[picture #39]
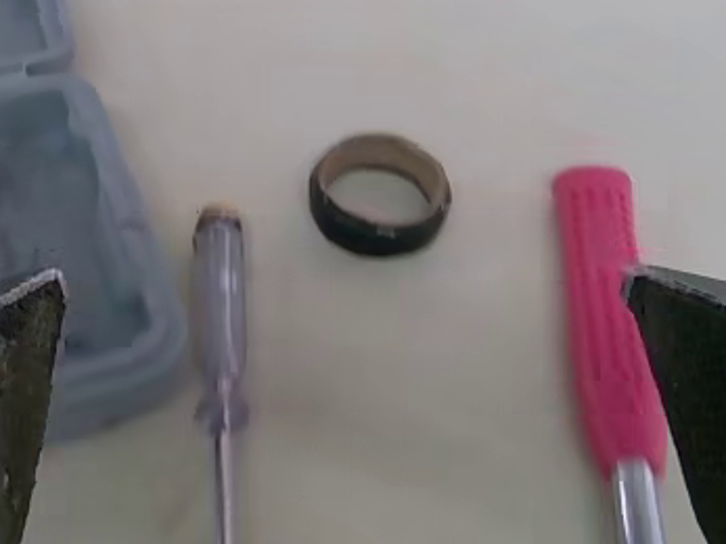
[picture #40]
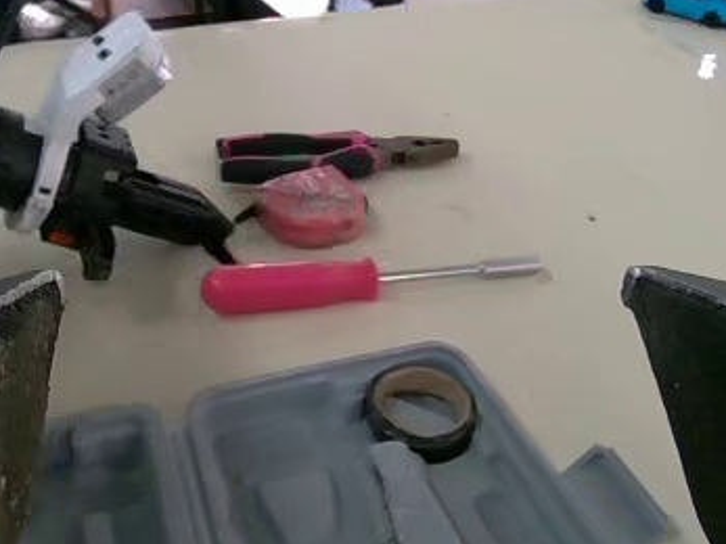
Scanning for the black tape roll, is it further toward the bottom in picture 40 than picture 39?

Yes

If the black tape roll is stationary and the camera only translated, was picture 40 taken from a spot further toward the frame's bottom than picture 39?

No

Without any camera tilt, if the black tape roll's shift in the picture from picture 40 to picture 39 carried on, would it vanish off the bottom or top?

Top

